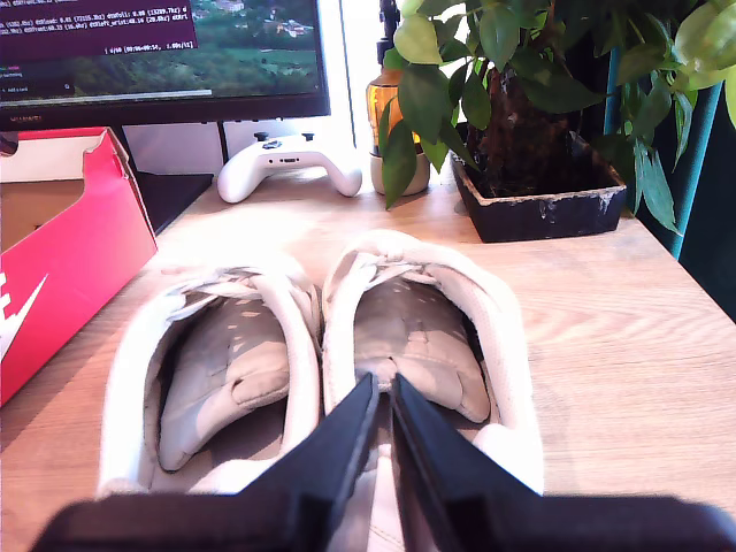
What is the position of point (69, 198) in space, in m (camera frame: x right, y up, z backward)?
(-0.254, 0.065, -0.438)

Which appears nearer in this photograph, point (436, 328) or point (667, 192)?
point (436, 328)

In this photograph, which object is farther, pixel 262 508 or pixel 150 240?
pixel 150 240

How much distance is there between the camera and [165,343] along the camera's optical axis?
0.815 feet

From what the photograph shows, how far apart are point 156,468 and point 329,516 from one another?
23.1cm

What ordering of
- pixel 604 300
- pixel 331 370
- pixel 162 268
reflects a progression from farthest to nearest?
pixel 162 268 → pixel 604 300 → pixel 331 370

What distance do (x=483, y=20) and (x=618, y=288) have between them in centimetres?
21.4

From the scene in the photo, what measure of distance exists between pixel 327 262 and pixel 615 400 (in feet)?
0.811

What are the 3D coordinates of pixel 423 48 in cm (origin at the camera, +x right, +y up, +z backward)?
(3.8, 17.5, -40.4)

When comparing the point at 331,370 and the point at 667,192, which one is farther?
the point at 667,192

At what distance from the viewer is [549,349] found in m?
0.333

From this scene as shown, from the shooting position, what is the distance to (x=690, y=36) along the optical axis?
0.385m

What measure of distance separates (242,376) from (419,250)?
0.103 metres

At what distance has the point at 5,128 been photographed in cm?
47.7

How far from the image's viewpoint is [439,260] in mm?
249

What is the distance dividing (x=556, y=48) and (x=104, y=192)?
0.357m

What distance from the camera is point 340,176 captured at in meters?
0.554

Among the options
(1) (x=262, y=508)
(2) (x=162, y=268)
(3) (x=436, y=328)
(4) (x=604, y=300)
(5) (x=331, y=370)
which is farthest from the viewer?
(2) (x=162, y=268)

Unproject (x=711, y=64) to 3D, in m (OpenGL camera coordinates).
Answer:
(0.245, 0.154, -0.382)

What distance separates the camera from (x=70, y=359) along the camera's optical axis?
0.362 metres

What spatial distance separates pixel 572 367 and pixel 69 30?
1.507 ft

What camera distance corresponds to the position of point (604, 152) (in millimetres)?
493

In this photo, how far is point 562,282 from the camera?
39.4 centimetres
